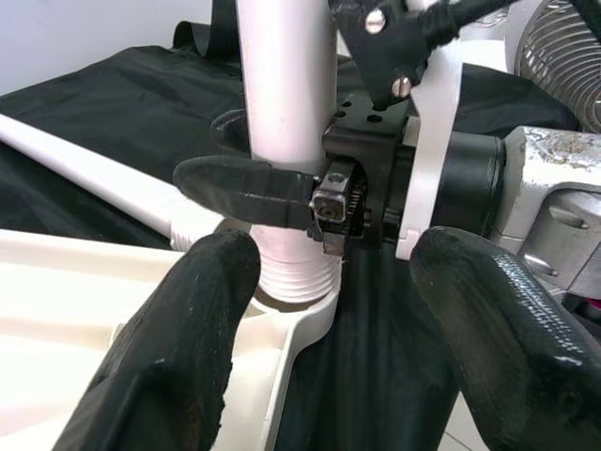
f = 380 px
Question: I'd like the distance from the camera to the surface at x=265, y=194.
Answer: around 148 millimeters

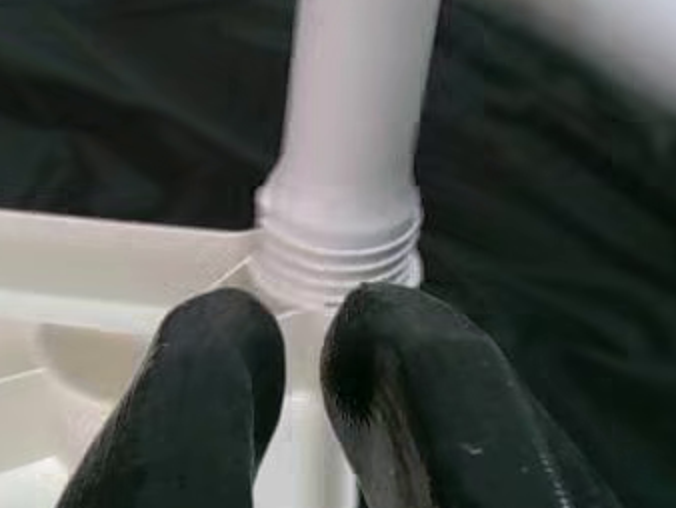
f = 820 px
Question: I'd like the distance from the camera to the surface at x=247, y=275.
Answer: around 224 millimeters

